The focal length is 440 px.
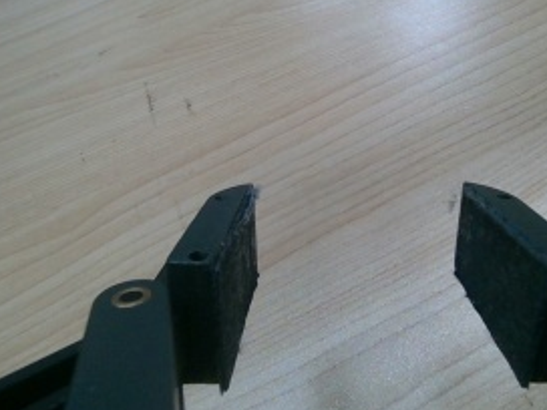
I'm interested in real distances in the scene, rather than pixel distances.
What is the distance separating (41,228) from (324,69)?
16.7 centimetres

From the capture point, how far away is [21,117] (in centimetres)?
28.5

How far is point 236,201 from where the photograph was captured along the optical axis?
3.79 inches

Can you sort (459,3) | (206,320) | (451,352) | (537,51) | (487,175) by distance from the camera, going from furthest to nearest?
(459,3), (537,51), (487,175), (451,352), (206,320)

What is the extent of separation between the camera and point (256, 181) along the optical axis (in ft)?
0.67

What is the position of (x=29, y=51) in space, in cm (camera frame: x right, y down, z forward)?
(-17.8, -11.3, 33.1)

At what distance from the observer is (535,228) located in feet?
0.25

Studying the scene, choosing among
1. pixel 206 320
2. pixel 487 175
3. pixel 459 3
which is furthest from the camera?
pixel 459 3

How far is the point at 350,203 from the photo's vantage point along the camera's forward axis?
0.18 m

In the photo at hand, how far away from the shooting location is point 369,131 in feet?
0.67

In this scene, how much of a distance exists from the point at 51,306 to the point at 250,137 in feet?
0.38

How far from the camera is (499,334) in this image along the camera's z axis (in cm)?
8.5

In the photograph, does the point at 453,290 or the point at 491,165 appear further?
the point at 491,165

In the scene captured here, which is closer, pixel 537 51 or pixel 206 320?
pixel 206 320

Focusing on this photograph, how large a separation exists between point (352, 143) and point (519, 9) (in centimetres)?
12.9

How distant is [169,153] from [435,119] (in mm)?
134

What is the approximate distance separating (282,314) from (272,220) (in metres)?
0.04

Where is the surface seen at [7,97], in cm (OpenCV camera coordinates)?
(-17.5, -7.1, 30.2)

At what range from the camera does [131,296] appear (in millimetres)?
73

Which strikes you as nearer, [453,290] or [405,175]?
[453,290]

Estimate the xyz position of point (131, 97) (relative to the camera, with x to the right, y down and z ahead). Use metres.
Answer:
(-0.084, -0.065, 0.268)

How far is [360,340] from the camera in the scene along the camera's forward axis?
0.500ft

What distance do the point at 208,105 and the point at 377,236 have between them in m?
0.13
